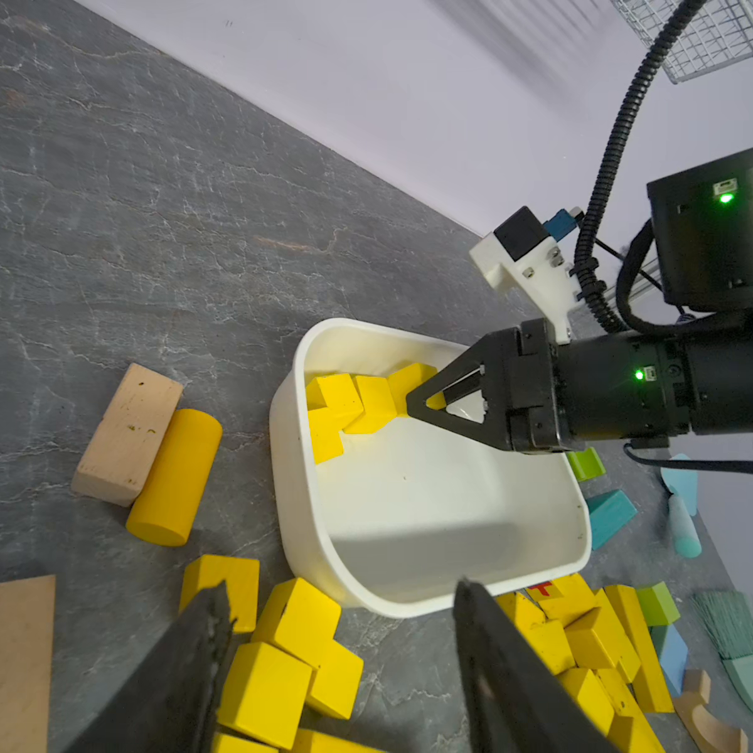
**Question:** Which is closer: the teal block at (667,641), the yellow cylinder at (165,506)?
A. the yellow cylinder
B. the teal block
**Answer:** A

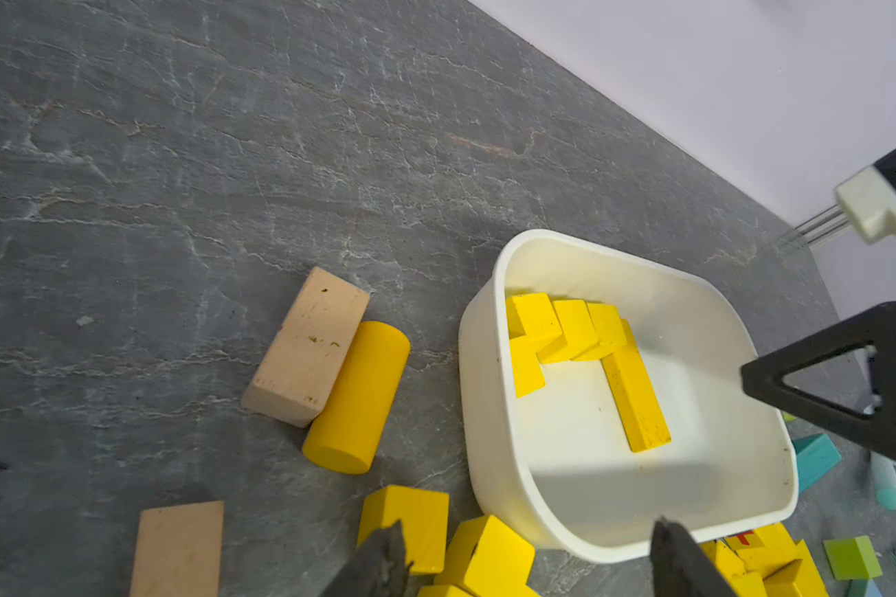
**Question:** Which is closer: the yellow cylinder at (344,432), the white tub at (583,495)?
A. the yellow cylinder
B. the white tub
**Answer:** A

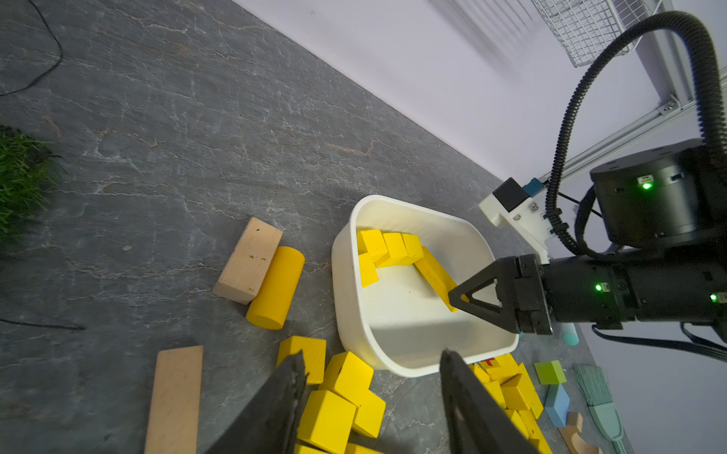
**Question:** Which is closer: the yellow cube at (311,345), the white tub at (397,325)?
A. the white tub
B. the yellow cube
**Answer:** B

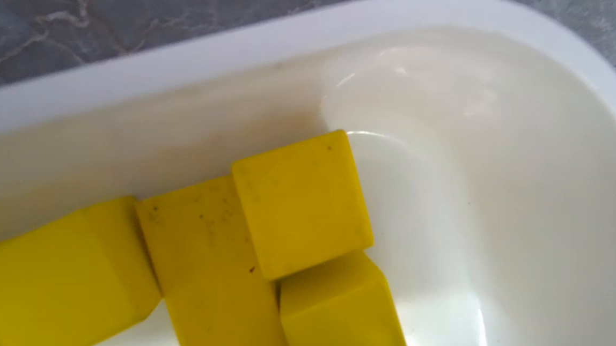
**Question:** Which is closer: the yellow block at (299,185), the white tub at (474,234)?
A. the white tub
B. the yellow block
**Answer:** B

